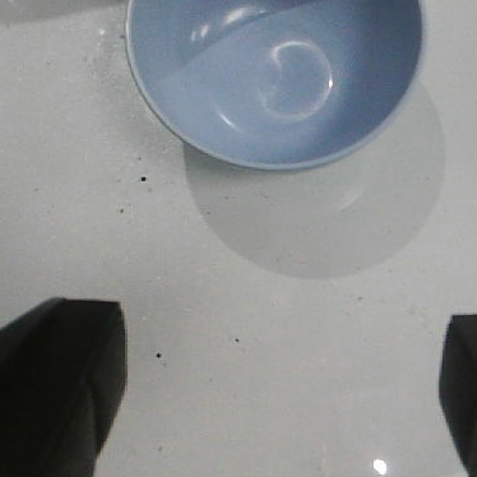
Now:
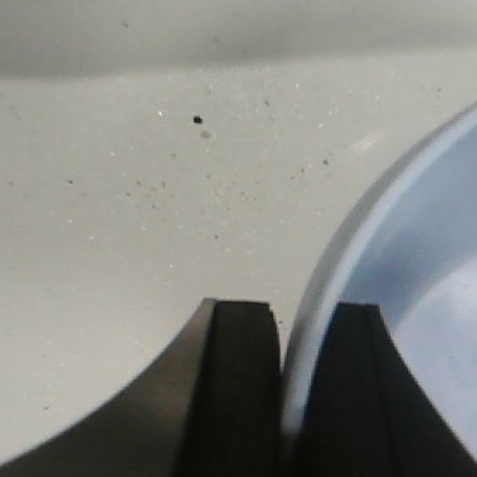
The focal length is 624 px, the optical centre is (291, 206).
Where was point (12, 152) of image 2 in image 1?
[15, 55]
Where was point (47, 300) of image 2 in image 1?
[37, 128]
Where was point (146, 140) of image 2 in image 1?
[86, 40]
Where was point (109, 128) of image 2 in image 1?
[66, 36]
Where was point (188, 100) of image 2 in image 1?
[107, 17]
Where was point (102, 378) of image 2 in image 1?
[70, 166]
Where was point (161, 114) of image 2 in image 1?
[94, 26]
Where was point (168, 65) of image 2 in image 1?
[96, 3]
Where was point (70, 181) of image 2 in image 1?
[47, 66]
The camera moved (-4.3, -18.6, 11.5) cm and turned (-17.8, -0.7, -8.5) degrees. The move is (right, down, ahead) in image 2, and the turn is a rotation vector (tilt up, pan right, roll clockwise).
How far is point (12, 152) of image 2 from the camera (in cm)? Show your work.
Same point in image 1: (15, 55)
Lens distortion: small
With the camera's turn undone = (15, 55) rotated by (17.8, 0.7, 8.5) degrees = (28, -220)
Parallax in y = -220 - 152 = -372 px
Pixels from centre = -220 - 206 = -426 px
Depth = (focal length · move down - pixels from centre · move ahead) / parallax = (624 · (-18.6) - (-426) · 11.5) / (-372) = (-11606.4 - (-4899)) / (-372) = -6707.4 / (-372) = 18.0 cm
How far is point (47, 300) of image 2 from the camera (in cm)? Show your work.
Same point in image 1: (37, 128)
Lens distortion: small
With the camera's turn undone = (37, 128) rotated by (17.8, 0.7, 8.5) degrees = (51, -124)
Parallax in y = -124 - 300 = -424 px
Pixels from centre = -124 - 206 = -330 px
Depth = (focal length · move down - pixels from centre · move ahead) / parallax = (624 · (-18.6) - (-330) · 11.5) / (-424) = (-11606.4 - (-3795)) / (-424) = -7811.4 / (-424) = 18.4 cm
